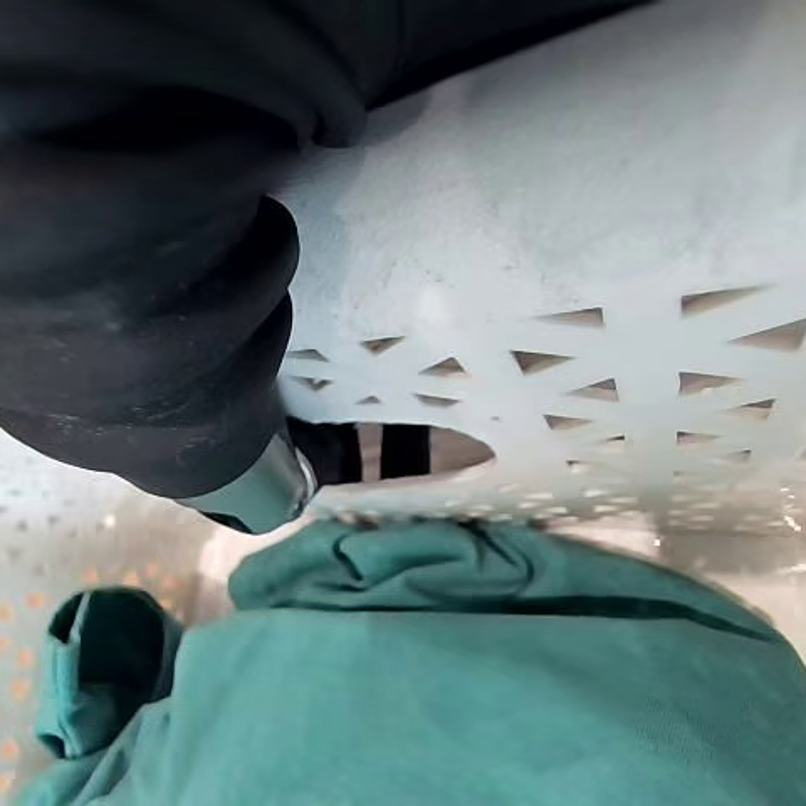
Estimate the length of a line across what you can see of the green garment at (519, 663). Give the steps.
Real size ≈ 23.3 cm
Opposite edges: (44, 663), (801, 663)
Apparent size = 801 − 44 = 757 px
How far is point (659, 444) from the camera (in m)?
0.104
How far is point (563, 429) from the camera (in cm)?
9.9
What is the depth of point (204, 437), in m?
0.073
